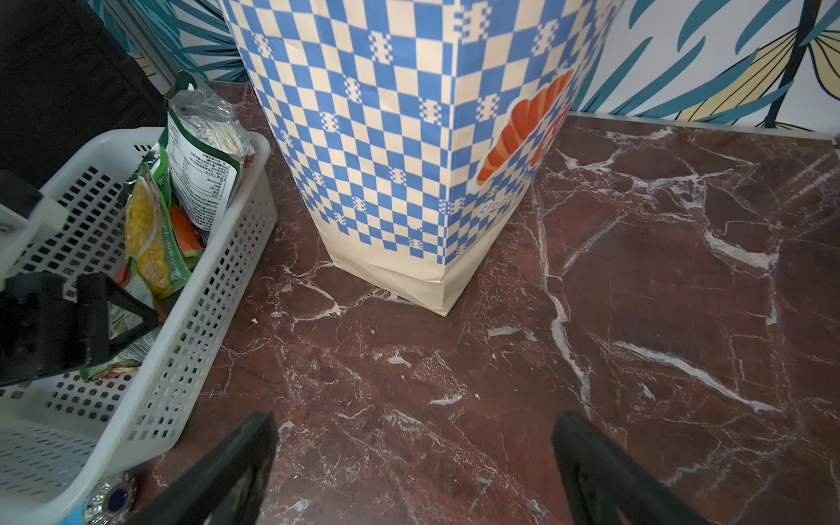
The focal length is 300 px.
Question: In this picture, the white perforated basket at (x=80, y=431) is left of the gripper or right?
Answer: Pretty sure it's left.

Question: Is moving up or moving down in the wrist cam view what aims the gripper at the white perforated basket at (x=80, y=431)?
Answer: Down, in the camera frame.

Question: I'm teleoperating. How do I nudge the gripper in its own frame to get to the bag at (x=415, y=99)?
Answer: 0.0 cm to the right, 8.8 cm up and 9.8 cm forward in the gripper frame.

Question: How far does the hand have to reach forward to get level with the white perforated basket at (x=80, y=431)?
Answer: 13.6 cm ahead.

